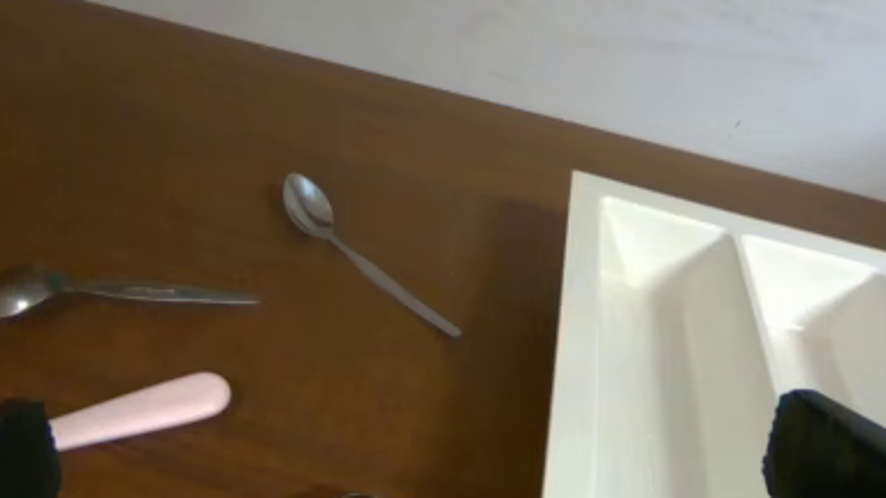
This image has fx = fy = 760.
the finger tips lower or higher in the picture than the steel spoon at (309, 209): lower
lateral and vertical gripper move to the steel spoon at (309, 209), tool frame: left: 6.3 cm, then down: 14.2 cm
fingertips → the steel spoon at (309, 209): 34.9 cm
